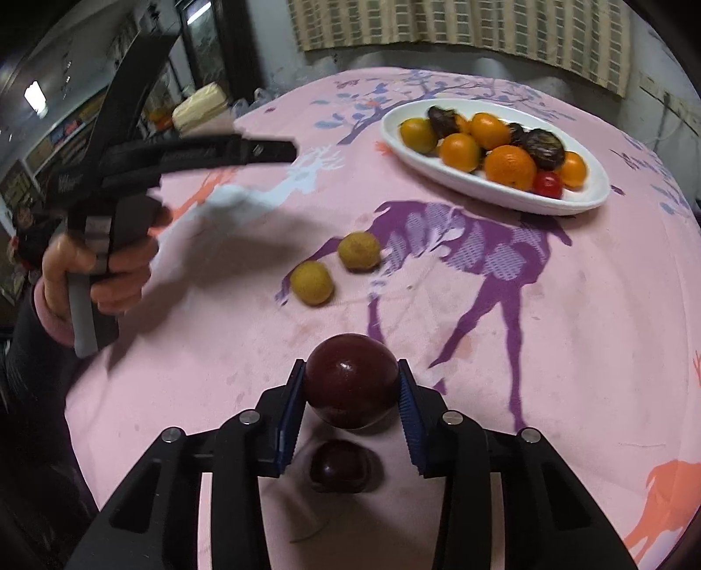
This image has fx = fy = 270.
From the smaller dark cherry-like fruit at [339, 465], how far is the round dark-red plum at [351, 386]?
About 3.4 cm.
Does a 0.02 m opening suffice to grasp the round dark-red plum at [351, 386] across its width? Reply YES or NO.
NO.
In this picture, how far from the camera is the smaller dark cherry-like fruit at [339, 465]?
About 9.1 cm.
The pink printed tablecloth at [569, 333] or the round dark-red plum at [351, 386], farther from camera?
The pink printed tablecloth.
